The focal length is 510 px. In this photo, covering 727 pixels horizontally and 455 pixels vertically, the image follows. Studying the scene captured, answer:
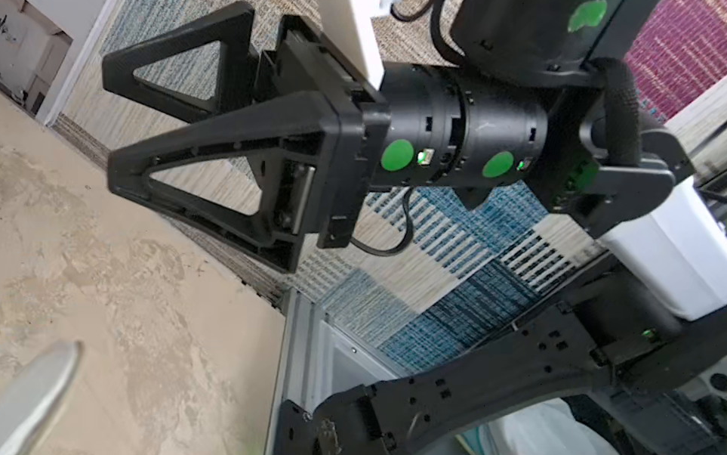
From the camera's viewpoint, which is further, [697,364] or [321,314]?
[321,314]

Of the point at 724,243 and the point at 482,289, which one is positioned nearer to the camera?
the point at 724,243

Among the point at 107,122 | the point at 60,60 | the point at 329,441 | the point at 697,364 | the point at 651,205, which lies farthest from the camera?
the point at 107,122

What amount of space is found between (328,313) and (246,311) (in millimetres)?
178

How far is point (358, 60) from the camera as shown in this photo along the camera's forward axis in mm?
207

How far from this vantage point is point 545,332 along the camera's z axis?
0.499 m

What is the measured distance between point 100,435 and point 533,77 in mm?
436

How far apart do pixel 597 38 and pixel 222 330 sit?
520 mm

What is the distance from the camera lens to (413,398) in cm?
51.1

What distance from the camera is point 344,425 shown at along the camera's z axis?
52.2 centimetres

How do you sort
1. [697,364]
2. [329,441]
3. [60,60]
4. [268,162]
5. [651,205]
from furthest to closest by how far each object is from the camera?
[60,60] > [329,441] > [697,364] > [651,205] > [268,162]

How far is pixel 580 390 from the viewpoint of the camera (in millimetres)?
476

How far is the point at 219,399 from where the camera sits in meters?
0.560

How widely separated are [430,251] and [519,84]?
1.769 ft

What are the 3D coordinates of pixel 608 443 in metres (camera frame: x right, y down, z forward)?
(0.347, 0.299, 0.868)

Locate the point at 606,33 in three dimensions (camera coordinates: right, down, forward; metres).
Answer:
(0.098, -0.077, 0.241)

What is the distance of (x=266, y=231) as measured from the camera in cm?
19.9

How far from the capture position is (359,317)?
2.759 feet

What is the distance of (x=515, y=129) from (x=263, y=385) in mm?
476

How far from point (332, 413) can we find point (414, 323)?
33.1 cm

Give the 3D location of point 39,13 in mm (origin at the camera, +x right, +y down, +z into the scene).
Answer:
(-417, -260, 574)

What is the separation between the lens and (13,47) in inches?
23.34

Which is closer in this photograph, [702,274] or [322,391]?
[702,274]
